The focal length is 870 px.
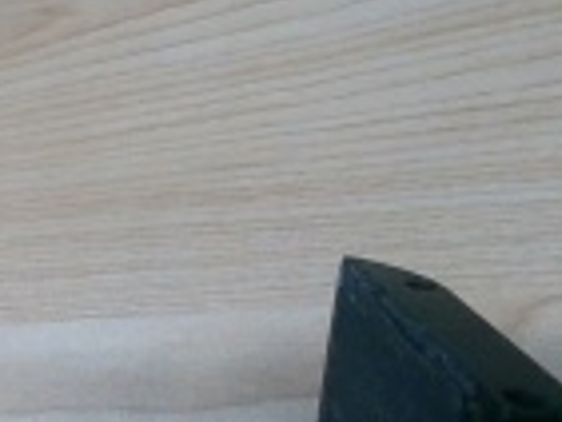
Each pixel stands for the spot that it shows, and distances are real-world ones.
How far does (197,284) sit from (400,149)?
4.4cm

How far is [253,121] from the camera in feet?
0.58

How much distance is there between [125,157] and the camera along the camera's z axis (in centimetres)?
17.9

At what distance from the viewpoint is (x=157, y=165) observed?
0.18m

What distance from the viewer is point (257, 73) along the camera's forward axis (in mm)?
187

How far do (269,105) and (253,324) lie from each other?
0.05m

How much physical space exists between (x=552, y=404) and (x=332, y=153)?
99 millimetres

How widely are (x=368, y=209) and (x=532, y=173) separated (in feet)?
0.09

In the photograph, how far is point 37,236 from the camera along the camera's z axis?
0.558ft

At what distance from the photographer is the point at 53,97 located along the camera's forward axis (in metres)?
0.20

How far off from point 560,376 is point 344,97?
68 mm

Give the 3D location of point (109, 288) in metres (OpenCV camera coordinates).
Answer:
(-0.031, 0.014, 0.158)

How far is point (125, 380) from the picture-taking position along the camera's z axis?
0.14 metres

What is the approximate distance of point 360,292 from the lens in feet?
0.32

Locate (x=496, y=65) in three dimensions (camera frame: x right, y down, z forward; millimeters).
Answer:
(37, -26, 175)

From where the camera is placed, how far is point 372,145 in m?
0.17

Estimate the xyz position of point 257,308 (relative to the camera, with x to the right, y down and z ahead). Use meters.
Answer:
(-0.004, 0.017, 0.150)
